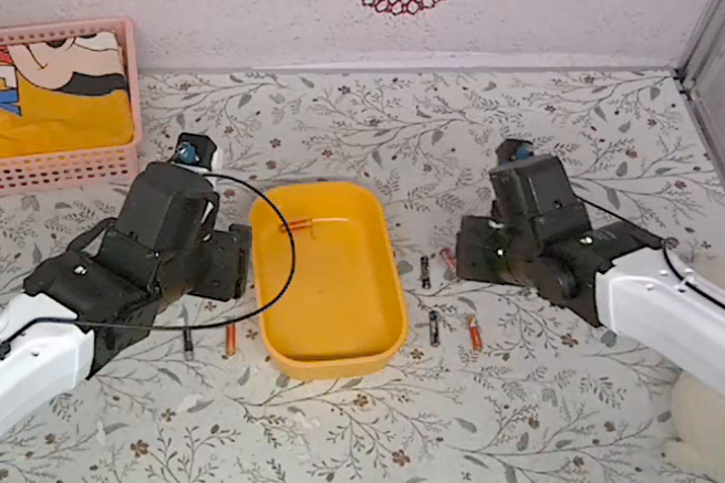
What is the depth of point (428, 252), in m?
1.042
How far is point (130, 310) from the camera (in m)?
0.587
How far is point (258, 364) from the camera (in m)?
0.948
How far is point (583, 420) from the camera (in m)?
0.904
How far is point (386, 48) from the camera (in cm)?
126.7
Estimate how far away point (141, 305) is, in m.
0.599
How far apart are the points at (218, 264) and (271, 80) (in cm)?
53.7
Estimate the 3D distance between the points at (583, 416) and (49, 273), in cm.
62.9
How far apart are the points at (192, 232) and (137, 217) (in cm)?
5.0
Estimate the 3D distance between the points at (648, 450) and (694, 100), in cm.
62.3
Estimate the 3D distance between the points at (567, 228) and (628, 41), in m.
0.663
